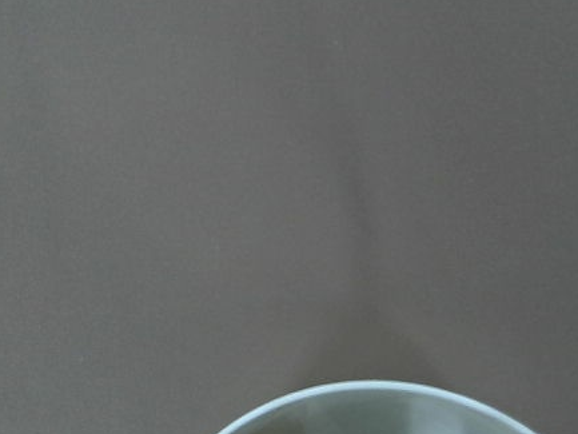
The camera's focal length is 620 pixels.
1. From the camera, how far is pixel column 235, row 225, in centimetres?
The depth is 19 cm.
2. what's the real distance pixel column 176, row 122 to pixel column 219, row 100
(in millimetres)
It's about 15 mm.
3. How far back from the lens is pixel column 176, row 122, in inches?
Approximately 8 in.
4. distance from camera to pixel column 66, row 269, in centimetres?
20 cm from the camera.
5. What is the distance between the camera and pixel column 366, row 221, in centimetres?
Roughly 19 cm.
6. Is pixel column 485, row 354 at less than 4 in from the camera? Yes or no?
No.
